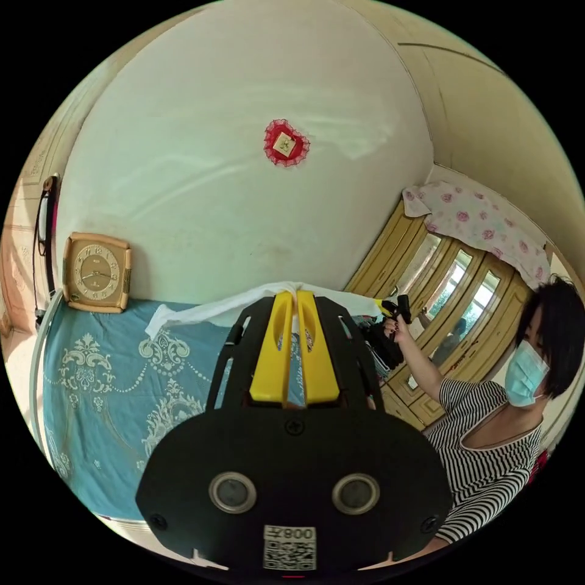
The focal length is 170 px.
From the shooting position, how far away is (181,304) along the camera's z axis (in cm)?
111.8

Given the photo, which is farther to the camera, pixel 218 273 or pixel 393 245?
pixel 393 245

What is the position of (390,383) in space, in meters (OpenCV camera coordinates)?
(1.377, 1.209, 2.036)

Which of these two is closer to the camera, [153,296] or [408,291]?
[153,296]

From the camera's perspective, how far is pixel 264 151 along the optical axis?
0.835 m

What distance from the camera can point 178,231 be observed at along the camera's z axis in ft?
2.794

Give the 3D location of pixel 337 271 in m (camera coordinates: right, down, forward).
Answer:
(0.565, -0.351, 2.185)

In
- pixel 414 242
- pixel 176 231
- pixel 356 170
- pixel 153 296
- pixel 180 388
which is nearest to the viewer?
pixel 180 388

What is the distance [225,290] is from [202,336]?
45.6 cm

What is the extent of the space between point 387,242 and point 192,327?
2502mm

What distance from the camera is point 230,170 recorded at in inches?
32.02

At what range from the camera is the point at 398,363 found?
1.540 meters

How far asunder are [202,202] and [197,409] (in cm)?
111.4

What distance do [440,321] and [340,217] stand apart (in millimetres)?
1734

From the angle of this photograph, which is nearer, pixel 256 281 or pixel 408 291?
pixel 256 281

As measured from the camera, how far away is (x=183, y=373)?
748 millimetres

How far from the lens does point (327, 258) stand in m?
1.902

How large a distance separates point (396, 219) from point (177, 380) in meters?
2.898

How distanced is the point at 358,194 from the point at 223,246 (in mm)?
1410

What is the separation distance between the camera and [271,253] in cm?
139.5

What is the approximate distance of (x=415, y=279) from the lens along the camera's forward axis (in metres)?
1.915

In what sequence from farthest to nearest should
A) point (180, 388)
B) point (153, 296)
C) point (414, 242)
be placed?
point (414, 242) > point (153, 296) > point (180, 388)

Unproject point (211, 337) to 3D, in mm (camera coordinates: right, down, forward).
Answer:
(-554, 266, 1064)
